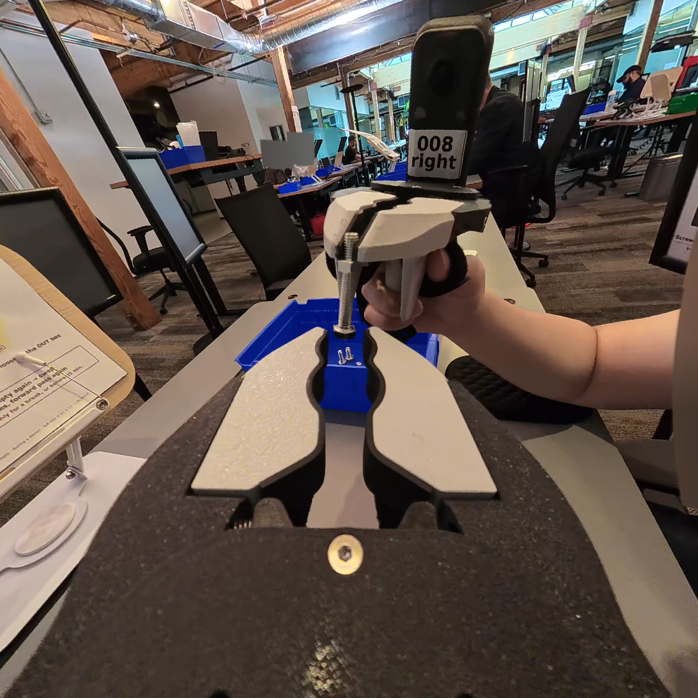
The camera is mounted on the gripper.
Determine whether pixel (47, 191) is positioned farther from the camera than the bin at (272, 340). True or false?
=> true
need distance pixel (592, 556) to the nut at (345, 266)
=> They're about 10.5 cm apart.
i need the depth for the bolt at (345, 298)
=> The bolt at (345, 298) sits about 12.5 cm away.
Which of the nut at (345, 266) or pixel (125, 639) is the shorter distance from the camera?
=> Pixel (125, 639), it seems.
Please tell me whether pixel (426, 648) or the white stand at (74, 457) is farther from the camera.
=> The white stand at (74, 457) is the farther one.
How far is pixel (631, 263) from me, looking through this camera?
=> Maybe 207.9 cm.
